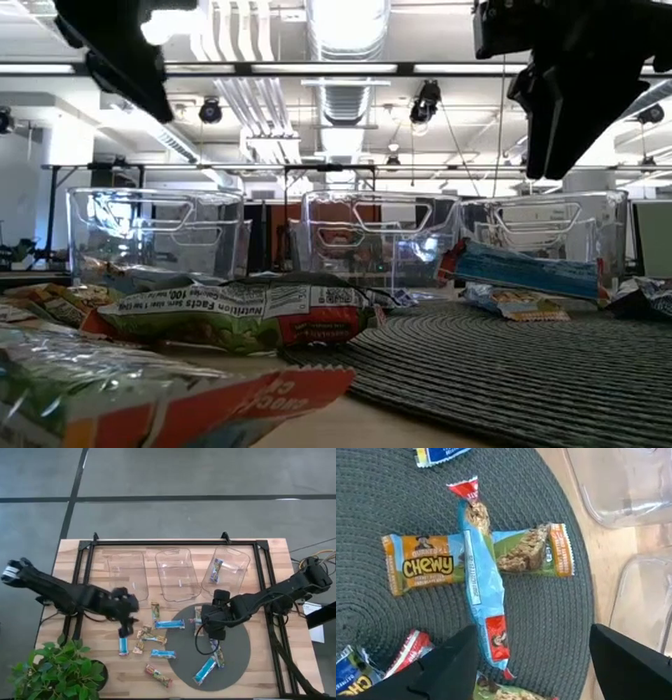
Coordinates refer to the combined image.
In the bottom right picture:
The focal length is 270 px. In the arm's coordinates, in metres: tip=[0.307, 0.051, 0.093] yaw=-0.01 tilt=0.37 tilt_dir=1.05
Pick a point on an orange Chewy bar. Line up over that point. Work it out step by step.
Orange Chewy bar: pixel (428, 565)
Going straight down, the gripper lands at: (504, 613)
Error right in the image ≈ -0.053 m
Error up in the image ≈ 0.035 m
Image right, in the arm's axes = (cos(yaw), sin(yaw)) = (cos(-0.01), sin(-0.01)) = (1.000, -0.010)
Image up, in the arm's axes = (-sin(yaw), cos(yaw)) = (0.010, 1.000)
Move = error right × image right + error up × image up = -0.053 × (1.000, -0.010) + 0.035 × (0.010, 1.000) = (-0.053, 0.036) m
Goal = tip + move = (0.307, 0.051) + (-0.053, 0.036) = (0.254, 0.087) m
Length of the move = √((-0.053)² + 0.036²) = 0.064 m
Lined up to begin with (within 0.02 m)? 0.064 ≥ 0.02, so no
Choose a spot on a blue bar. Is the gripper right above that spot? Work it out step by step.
Blue bar: pixel (484, 586)
Going straight down, the gripper lands at: (504, 613)
Error right in the image ≈ -0.018 m
Error up in the image ≈ 0.022 m
Image right, in the arm's axes = (cos(yaw), sin(yaw)) = (cos(-0.01), sin(-0.01)) = (1.000, -0.010)
Image up, in the arm's axes = (-sin(yaw), cos(yaw)) = (0.010, 1.000)
Move = error right × image right + error up × image up = -0.018 × (1.000, -0.010) + 0.022 × (0.010, 1.000) = (-0.018, 0.022) m
Goal = tip + move = (0.307, 0.051) + (-0.018, 0.022) = (0.289, 0.073) m
Length of the move = √((-0.018)² + 0.022²) = 0.028 m
Lined up (within 0.02 m)? 0.028 ≥ 0.02, so no
